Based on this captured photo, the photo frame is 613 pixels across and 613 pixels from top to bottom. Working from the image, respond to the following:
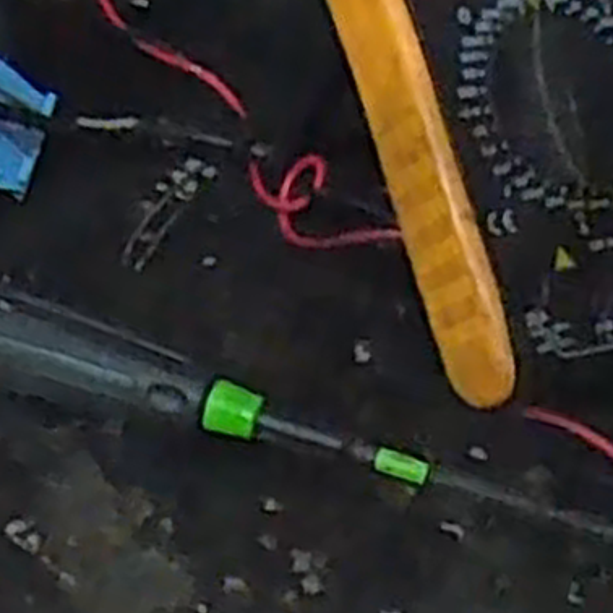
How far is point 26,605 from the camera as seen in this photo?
0.855ft

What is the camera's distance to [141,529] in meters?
0.28

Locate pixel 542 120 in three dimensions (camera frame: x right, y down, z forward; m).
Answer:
(0.056, -0.044, 0.316)

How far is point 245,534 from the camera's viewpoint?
281 mm

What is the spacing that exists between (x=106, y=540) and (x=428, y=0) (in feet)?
0.48

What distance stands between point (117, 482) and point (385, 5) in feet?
0.42

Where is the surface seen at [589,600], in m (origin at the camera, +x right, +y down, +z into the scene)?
(0.059, 0.062, 0.275)

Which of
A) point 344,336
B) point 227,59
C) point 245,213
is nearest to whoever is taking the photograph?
point 344,336

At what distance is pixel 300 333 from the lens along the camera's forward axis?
34.3 centimetres

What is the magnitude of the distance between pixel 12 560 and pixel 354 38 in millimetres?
149

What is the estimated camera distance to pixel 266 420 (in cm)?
29.6

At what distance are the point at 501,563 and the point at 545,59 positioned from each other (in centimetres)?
12.4

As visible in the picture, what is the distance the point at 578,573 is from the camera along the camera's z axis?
0.919 ft

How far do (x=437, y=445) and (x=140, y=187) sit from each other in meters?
0.14

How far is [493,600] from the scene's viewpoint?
0.27m

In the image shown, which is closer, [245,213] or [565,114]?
[565,114]

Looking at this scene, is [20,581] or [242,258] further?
[242,258]

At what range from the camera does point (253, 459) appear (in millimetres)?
297

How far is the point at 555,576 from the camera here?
280 mm

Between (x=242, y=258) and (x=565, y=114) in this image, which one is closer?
(x=565, y=114)

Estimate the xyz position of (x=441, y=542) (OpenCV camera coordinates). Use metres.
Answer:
(0.030, 0.052, 0.285)

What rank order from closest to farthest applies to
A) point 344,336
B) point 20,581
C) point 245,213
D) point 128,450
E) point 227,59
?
point 20,581 → point 128,450 → point 344,336 → point 245,213 → point 227,59

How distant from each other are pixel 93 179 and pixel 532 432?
6.44 inches
